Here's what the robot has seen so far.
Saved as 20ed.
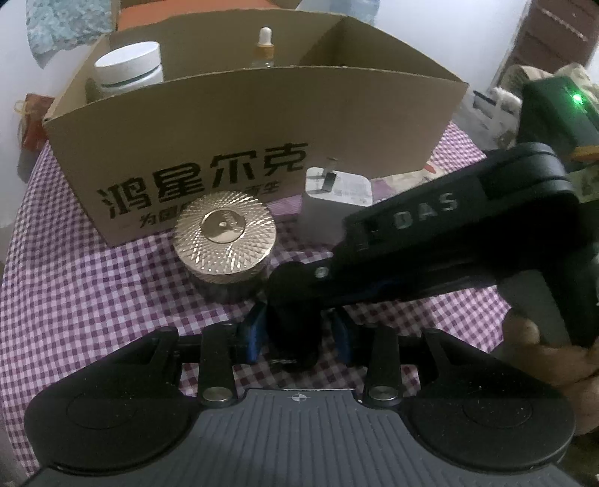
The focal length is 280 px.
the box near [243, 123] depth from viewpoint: 0.144 meters.
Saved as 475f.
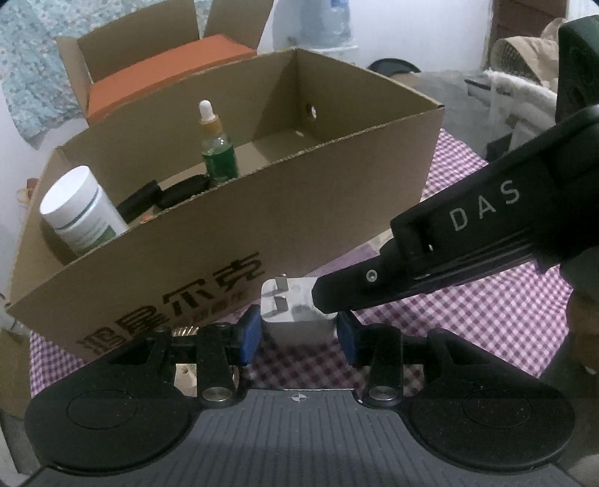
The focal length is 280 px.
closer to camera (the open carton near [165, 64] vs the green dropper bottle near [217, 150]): The green dropper bottle.
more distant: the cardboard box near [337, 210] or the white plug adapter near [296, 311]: The cardboard box.
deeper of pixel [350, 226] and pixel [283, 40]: Pixel [283, 40].
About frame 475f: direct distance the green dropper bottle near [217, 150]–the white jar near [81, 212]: 0.136 meters.
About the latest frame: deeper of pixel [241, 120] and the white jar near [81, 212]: Pixel [241, 120].
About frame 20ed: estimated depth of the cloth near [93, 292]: 0.152 meters.
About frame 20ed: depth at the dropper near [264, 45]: 0.221 meters.
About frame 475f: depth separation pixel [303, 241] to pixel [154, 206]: 0.093 meters.
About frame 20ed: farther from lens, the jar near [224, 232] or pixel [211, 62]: Pixel [211, 62].
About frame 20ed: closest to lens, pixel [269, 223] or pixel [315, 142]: Pixel [269, 223].
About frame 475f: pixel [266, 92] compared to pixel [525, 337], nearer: Pixel [525, 337].
